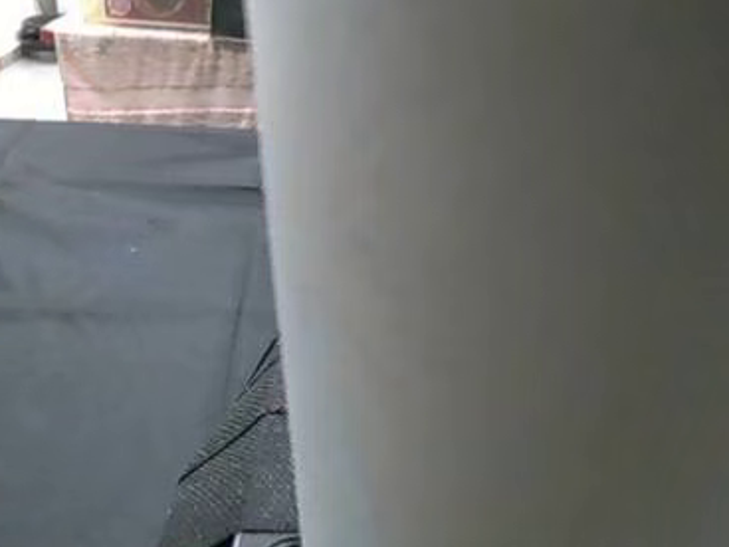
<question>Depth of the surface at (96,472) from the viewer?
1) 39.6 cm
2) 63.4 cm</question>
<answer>1</answer>
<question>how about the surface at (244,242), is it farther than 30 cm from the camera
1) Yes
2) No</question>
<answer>1</answer>
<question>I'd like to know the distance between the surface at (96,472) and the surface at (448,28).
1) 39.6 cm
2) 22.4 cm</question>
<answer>1</answer>
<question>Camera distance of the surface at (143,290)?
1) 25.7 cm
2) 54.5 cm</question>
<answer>2</answer>
